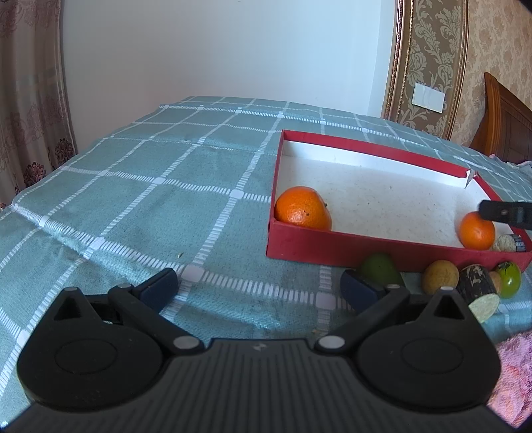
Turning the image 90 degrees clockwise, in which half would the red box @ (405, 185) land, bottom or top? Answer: bottom
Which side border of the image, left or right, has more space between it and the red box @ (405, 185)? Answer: left
